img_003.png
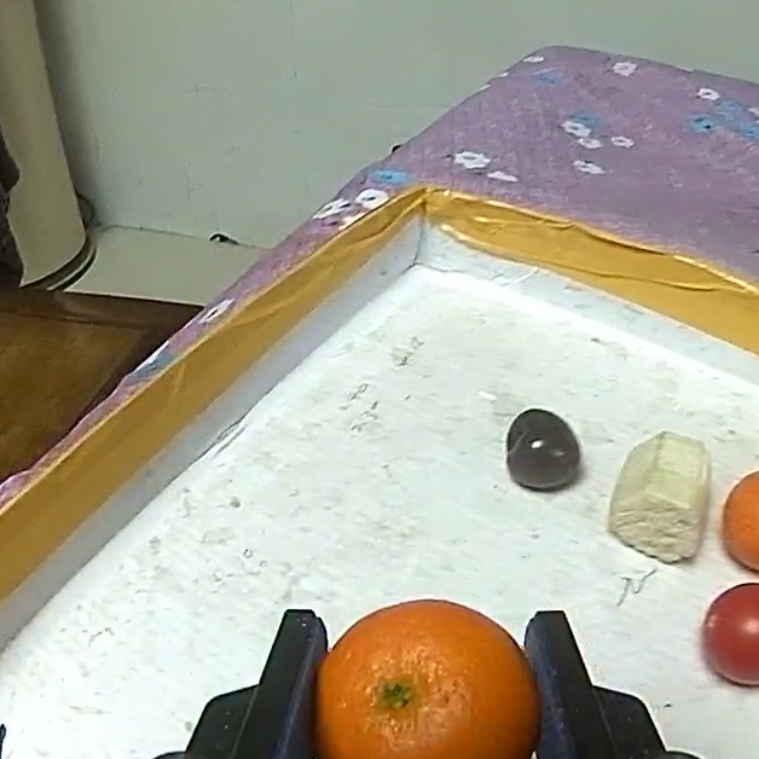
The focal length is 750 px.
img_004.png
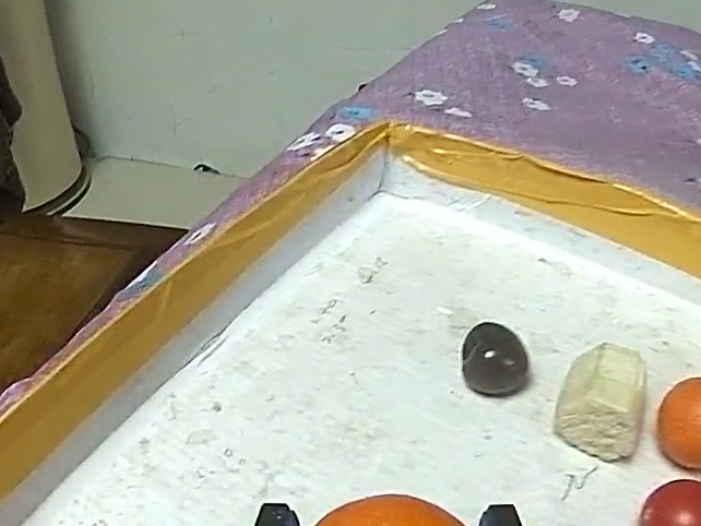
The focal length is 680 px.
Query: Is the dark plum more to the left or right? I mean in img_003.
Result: right
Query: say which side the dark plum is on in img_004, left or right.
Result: right
